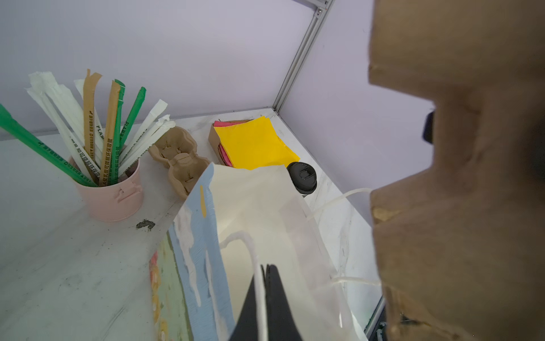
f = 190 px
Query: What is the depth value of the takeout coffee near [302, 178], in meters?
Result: 0.472 m.
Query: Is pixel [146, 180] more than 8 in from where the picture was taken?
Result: Yes.
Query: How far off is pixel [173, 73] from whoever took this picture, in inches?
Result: 20.3 in.
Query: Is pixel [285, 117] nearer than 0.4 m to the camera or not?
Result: No.
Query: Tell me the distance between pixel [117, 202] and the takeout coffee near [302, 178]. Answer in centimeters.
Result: 37.5 cm.
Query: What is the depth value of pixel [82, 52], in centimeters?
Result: 38.0 cm.
